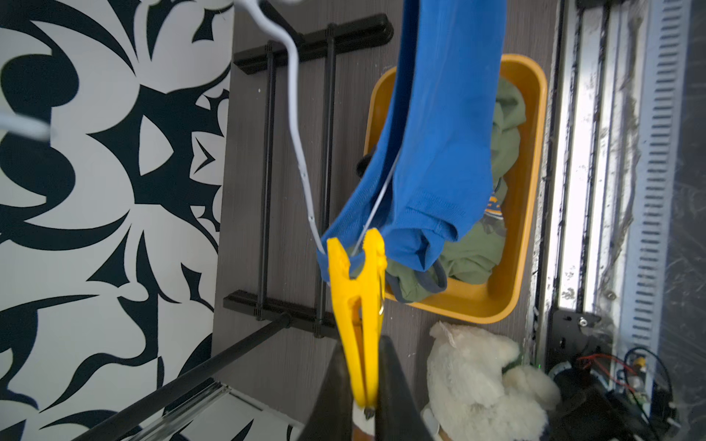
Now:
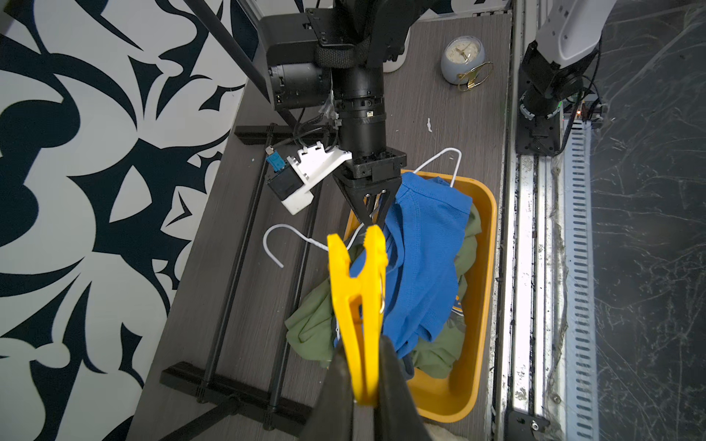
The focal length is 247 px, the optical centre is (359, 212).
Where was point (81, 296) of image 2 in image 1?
[139, 243]
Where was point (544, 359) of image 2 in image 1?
[599, 257]
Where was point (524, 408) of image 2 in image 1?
[571, 307]
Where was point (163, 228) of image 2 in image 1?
[192, 176]
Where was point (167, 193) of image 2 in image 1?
[185, 140]
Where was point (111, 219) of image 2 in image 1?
[142, 172]
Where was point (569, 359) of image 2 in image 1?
[630, 255]
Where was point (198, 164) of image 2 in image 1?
[207, 106]
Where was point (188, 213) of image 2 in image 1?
[211, 158]
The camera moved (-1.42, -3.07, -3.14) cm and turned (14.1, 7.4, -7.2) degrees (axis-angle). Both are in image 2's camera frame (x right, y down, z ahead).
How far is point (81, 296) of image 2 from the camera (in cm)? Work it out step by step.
In image 1: (139, 243)
Lens distortion: small
With the camera's turn undone = (139, 243) rotated by (-14.1, -7.4, 7.2) degrees = (52, 281)
Parallax in x = 52 - 81 = -29 px
Pixels from centre = 52 - 359 = -307 px
Depth = (focal length * move right - pixels from centre * move ahead) / parallax = (247 * (-1.42) - (-307) * (-3.14)) / (-29) = (-350.74 - 963.98) / (-29) = -1314.72 / (-29) = 45.3 cm
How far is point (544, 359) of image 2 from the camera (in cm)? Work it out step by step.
In image 1: (599, 257)
Lens distortion: small, but non-square pixels can throw off triangulation
Depth by eye ~ 38.9 cm
